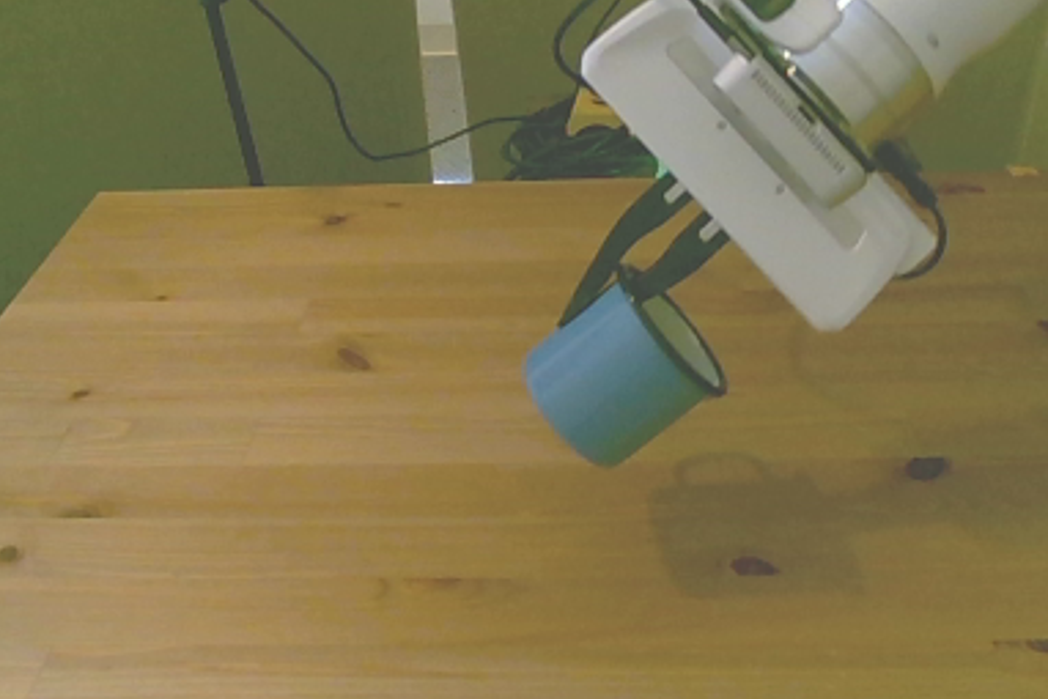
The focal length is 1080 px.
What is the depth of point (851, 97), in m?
0.532
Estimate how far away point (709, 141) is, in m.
0.562
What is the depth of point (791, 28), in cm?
53.6
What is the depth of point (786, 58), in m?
0.538
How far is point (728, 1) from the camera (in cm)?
54.3
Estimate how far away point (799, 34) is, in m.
0.535
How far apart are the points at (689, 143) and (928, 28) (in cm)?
12.9
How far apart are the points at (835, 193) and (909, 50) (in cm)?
8.0
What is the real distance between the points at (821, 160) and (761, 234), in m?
0.049
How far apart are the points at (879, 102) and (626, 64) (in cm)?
12.9
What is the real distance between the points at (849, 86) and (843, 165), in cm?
4.6
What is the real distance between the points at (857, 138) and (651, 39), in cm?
11.6
